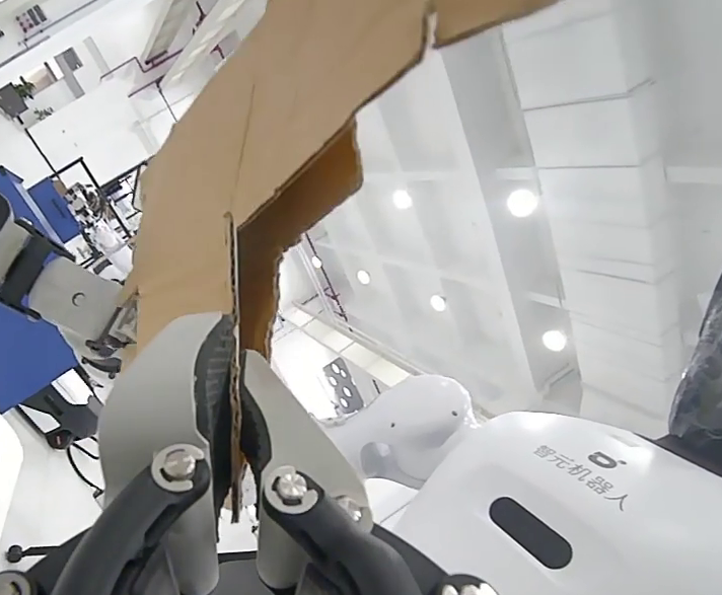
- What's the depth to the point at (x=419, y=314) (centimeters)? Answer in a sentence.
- The point at (x=419, y=314) is at a depth of 711.3 centimeters.
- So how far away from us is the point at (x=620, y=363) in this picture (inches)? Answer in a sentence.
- The point at (x=620, y=363) has a depth from the camera of 195.7 inches.
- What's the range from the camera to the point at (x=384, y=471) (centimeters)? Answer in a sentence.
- Looking through the camera, the point at (x=384, y=471) is about 57.4 centimeters away.
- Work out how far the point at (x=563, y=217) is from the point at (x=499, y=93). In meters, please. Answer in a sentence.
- The distance of the point at (x=563, y=217) from the point at (x=499, y=93) is about 1.212 meters.
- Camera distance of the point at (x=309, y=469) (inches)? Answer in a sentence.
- The estimated depth of the point at (x=309, y=469) from the camera is 3.6 inches.
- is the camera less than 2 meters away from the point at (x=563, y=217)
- no
